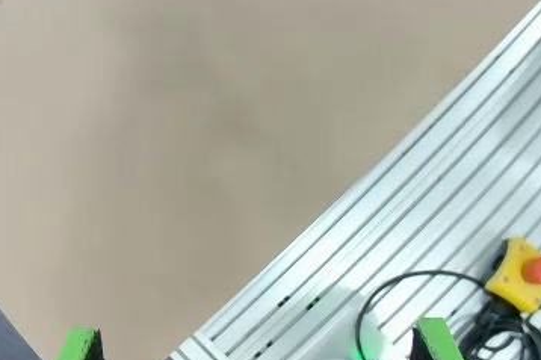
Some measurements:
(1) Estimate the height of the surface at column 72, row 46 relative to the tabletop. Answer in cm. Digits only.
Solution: 0.0
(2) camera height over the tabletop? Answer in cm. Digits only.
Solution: 61.1
